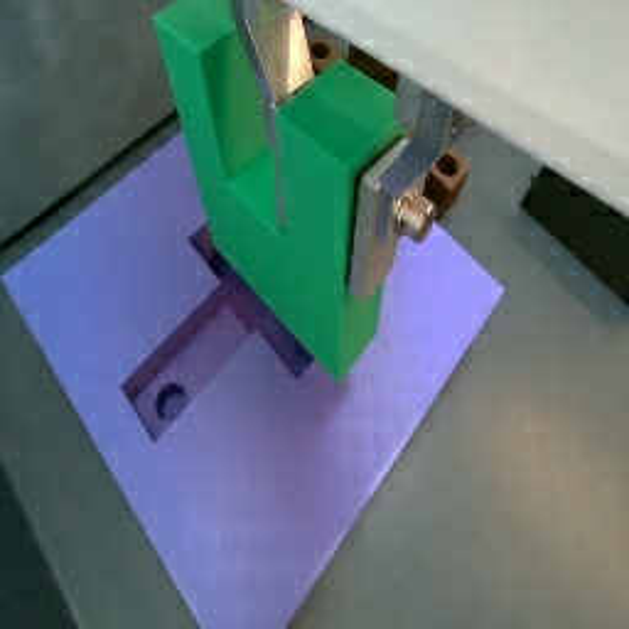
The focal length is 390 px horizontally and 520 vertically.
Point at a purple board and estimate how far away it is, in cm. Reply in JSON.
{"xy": [254, 487], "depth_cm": 20.4}
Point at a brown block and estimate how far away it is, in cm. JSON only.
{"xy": [445, 178], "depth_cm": 31.5}
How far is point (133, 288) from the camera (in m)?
0.24
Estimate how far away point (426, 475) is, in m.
0.26
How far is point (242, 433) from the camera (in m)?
0.21
